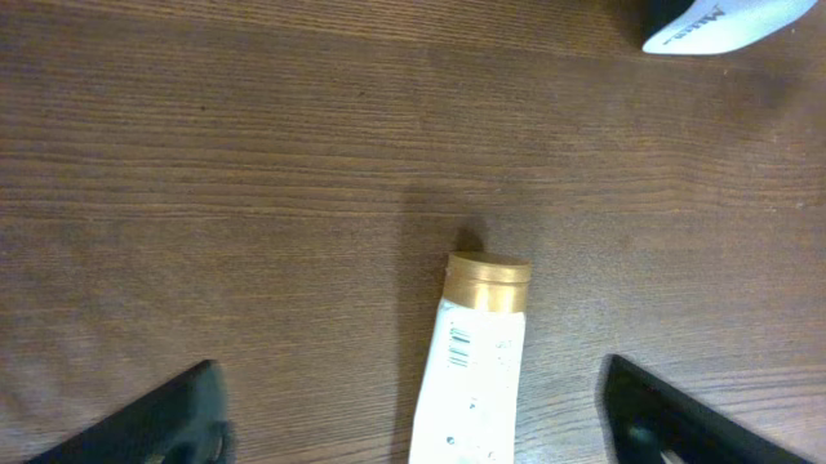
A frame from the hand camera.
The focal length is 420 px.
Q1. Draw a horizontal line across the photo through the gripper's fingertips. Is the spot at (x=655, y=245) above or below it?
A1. Above

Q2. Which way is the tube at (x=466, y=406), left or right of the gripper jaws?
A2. Right

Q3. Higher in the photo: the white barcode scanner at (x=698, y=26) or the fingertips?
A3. The white barcode scanner at (x=698, y=26)

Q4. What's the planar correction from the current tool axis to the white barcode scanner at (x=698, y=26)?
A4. Right by 0.176 meters, up by 0.074 meters

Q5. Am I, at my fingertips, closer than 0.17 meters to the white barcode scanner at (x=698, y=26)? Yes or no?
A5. No

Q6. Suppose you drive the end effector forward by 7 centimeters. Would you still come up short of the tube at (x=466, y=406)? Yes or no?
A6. Yes

